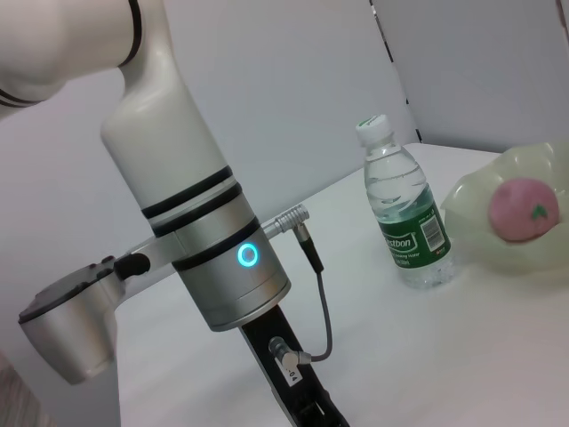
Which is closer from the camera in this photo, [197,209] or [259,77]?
[197,209]

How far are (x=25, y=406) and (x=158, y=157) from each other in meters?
2.238

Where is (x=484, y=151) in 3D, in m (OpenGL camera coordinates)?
(0.300, 0.098, -0.836)

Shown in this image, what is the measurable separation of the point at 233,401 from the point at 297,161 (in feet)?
1.692

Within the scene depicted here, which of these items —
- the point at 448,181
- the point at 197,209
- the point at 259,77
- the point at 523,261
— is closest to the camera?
the point at 197,209

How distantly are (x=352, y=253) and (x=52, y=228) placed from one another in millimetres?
477

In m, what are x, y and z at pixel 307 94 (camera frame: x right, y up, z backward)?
(0.029, 0.206, -0.922)

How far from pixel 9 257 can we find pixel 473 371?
2.326 ft

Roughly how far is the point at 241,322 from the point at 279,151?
0.631 metres

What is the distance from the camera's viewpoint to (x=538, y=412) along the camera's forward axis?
0.363 metres

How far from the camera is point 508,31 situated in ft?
2.150

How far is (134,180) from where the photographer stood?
12.53 inches

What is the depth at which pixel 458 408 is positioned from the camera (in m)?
0.394

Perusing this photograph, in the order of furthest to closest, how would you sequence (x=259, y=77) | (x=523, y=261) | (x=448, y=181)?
(x=259, y=77) → (x=448, y=181) → (x=523, y=261)

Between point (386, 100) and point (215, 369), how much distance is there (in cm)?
59.4

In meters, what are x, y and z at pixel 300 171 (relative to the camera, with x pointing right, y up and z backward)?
(0.019, 0.078, -0.957)

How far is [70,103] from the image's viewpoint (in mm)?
811

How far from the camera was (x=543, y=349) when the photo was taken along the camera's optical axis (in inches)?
16.20

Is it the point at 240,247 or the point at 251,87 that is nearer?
the point at 240,247

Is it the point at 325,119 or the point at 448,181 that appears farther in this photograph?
the point at 325,119

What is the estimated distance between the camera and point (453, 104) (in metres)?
0.848

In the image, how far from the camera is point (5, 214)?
32.26 inches

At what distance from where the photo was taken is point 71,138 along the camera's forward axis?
824 millimetres
